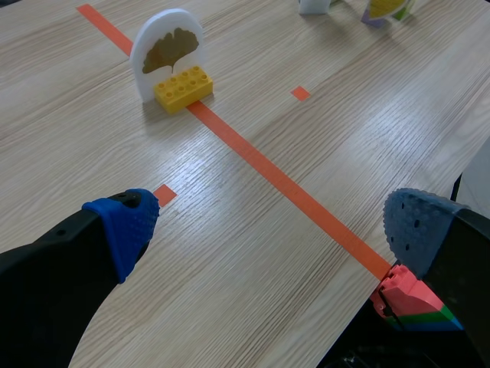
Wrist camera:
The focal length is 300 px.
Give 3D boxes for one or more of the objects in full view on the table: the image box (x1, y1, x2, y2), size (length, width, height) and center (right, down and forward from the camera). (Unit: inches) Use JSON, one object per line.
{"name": "yellow toy brick", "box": [154, 66, 213, 113], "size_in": [2.5, 1.3, 0.9], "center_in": [-2.8, -4.2, 13.9]}

